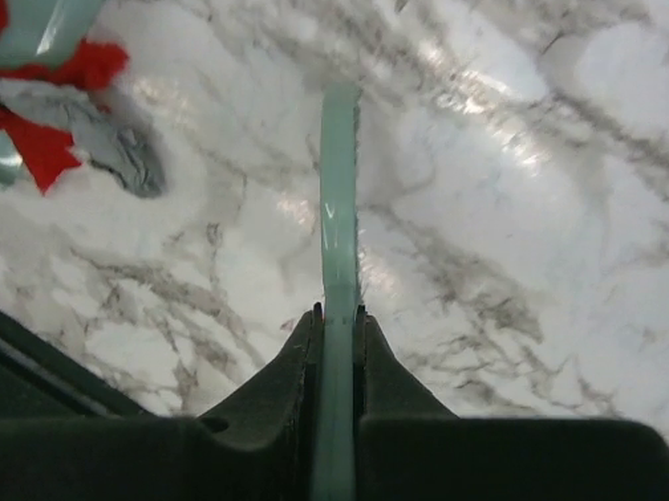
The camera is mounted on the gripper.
**How far is pixel (23, 343) from where the picture was taken? In cm, please.**
~32.2 cm.

**What's the z-distance of pixel (497, 349) from the camera? In cm, please.**
~31.4 cm.

**quick q: pixel (442, 306) under 70 cm from the cam?**
Yes.

**what depth is pixel (437, 155) at
In cm, please.**
~26.9 cm.

**Pixel (24, 342) is how far from the camera? In cm, please.**
~32.2 cm.

